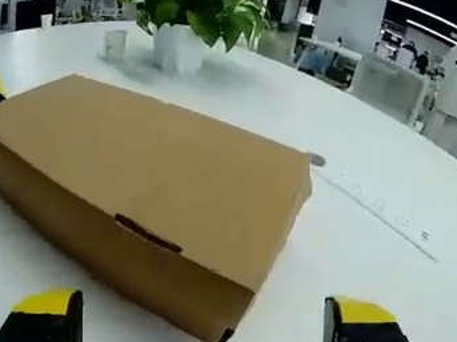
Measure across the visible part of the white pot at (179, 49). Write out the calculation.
True span ≈ 13.9 cm
Opposite edges: (153, 49), (207, 49)
Apparent span = 207 - 153 = 54 px
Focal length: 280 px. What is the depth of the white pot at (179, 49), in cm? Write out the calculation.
Depth = focal length * true span / apparent span = 280 * 13.9 / 54 = 72.1 cm
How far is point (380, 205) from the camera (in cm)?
34.7
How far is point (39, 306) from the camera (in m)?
0.083
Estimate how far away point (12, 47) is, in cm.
83.3
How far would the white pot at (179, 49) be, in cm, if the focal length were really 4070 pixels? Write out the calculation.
Depth = focal length * true span / apparent span = 4070 * 13.9 / 54 = 1047.6 cm
